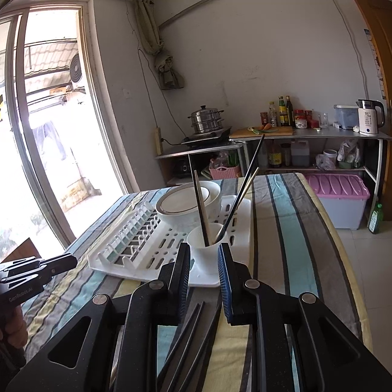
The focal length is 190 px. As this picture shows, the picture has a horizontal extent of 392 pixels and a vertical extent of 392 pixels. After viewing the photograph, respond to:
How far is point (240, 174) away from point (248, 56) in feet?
3.483

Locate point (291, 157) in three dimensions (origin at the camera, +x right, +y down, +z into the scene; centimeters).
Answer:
(78.0, -31.6, 135.7)

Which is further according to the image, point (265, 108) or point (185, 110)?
point (185, 110)

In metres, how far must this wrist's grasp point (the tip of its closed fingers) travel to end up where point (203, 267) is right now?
0.178

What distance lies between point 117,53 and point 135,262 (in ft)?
5.013

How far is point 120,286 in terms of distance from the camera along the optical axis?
31.8cm

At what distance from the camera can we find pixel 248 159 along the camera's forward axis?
49.17 inches

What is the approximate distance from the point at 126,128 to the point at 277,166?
1249mm

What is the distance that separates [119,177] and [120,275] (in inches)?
46.47

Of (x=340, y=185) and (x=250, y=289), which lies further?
(x=340, y=185)

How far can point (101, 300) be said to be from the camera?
63mm

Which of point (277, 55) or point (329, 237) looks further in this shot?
point (277, 55)

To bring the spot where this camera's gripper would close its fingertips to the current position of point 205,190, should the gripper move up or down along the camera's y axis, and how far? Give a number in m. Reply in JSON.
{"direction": "up", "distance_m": 0.054}

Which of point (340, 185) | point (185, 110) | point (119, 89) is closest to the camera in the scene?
point (340, 185)

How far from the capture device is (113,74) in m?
1.071

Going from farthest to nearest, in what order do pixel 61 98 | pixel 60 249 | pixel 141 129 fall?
pixel 61 98, pixel 141 129, pixel 60 249

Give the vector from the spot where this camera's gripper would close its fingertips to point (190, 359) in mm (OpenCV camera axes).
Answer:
(-14, 170, 42)

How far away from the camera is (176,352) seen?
0.600 ft

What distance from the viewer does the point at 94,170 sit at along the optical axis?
2.893 m

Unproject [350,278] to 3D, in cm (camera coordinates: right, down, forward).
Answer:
(24.2, 12.8, 19.5)

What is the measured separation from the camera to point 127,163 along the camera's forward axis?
1324mm

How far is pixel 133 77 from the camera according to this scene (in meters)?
1.234

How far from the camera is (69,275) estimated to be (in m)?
0.377

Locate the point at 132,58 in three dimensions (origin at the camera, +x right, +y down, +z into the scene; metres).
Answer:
(-0.540, -1.162, 1.179)

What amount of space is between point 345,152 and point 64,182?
4118mm

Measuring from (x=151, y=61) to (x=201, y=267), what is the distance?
5.923 feet

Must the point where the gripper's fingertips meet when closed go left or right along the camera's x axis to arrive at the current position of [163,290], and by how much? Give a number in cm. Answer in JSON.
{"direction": "left", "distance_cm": 2.0}
